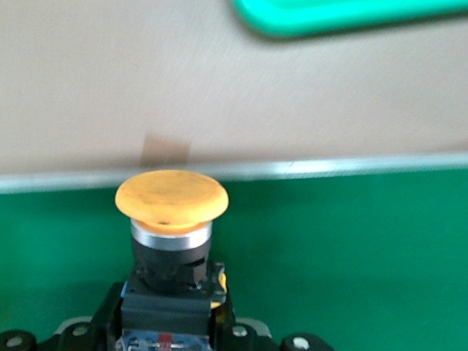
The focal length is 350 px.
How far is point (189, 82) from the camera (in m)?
0.212
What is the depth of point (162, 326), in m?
0.127
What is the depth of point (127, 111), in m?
0.218
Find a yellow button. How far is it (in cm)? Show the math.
Location: (169, 202)
Edges: (116, 202), (228, 202)
Apparent span = 228 − 116 = 112 px
Real span ≈ 4.1 cm
Depth = focal length × real span ÷ apparent span = 350 × 4.1 ÷ 112 = 12.8 cm
